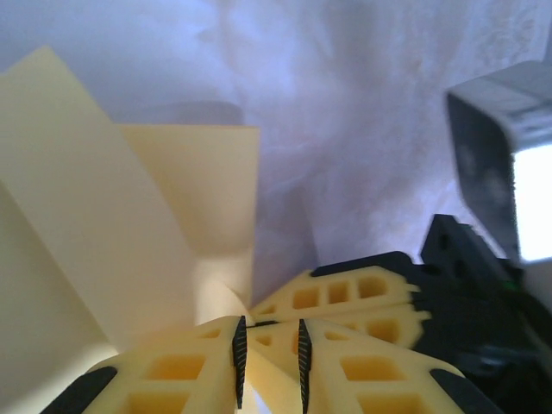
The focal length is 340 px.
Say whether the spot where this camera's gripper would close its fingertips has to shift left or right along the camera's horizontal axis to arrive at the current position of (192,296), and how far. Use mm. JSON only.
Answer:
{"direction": "left", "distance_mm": 26}

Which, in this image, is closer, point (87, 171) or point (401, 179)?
point (87, 171)

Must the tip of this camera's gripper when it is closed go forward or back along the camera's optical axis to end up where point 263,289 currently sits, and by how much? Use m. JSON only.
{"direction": "forward", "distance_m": 0.042}

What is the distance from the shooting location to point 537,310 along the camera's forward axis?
10.1 cm

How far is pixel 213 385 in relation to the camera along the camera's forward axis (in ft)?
0.194

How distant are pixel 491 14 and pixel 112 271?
0.324m

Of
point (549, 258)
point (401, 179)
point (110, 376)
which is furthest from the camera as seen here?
point (401, 179)

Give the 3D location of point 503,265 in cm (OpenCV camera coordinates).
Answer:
(8.2, 2.0, 11.9)

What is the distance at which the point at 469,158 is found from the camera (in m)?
0.094

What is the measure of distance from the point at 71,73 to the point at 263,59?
0.060 meters

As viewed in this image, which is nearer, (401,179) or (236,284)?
(236,284)

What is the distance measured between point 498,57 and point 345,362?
34.2 cm

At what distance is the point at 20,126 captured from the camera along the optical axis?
0.071 metres

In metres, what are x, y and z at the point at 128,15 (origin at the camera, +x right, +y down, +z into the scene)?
(-0.035, -0.047, 0.082)

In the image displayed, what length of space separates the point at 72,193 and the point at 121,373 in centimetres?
4.3

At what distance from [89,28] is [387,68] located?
0.141 metres

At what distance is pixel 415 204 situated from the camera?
0.227 m

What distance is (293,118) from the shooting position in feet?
0.424

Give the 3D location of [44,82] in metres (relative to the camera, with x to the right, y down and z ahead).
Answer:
(-0.049, -0.028, 0.073)

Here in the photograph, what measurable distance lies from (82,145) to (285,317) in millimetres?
83

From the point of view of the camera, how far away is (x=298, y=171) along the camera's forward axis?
137 millimetres

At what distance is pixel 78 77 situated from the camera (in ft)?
0.252

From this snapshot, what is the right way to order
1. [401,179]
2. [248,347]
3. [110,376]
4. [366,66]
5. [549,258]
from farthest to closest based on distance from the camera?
[401,179]
[366,66]
[248,347]
[549,258]
[110,376]

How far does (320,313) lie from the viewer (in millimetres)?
116

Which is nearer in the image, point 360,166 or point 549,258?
point 549,258

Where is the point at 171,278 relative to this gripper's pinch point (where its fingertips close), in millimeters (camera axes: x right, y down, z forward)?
(-31, -14, 9)

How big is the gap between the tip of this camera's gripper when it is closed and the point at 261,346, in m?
0.020
